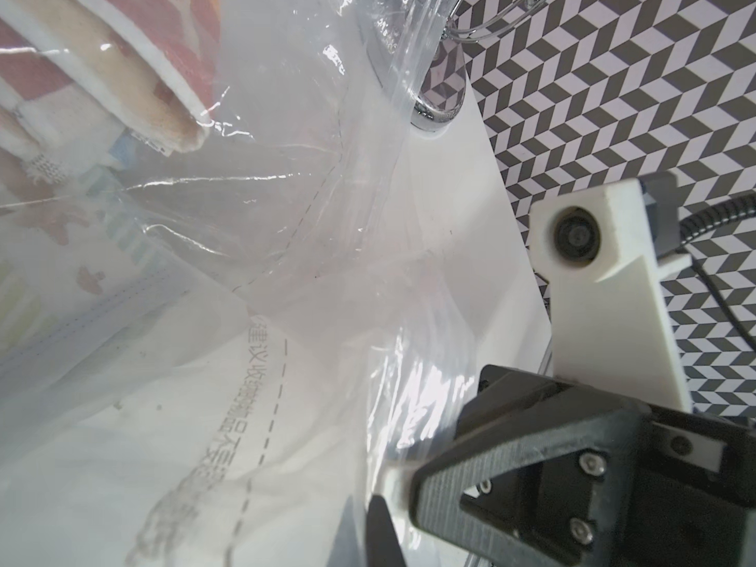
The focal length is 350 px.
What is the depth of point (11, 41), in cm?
12.0
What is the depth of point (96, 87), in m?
0.139
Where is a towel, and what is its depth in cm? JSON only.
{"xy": [63, 27], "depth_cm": 12.6}
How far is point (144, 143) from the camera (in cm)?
17.0
